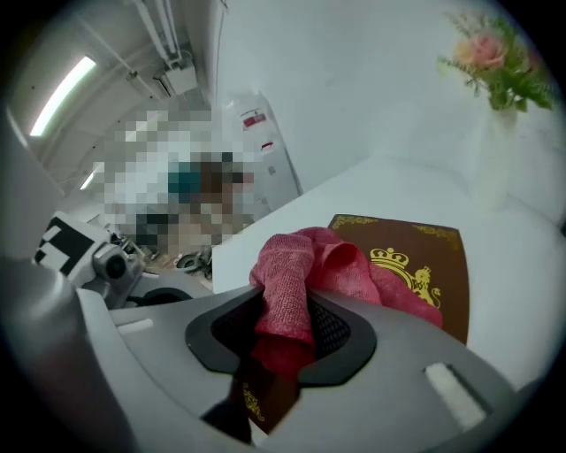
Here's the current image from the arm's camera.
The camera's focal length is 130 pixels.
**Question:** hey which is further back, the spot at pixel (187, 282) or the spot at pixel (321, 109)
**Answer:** spot at pixel (321, 109)

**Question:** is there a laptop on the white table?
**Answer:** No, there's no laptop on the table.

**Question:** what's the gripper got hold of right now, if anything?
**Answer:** a pinkish-red cloth

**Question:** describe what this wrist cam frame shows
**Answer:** A gripper holds a reddish cloth over a brown placemat or menu with a gold crown and lion design on a white table, with flowers in a white vase nearby and a pixelated area in the background.

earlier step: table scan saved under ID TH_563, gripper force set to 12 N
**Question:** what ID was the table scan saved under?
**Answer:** TH_563

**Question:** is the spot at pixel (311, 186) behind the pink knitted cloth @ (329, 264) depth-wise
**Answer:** yes

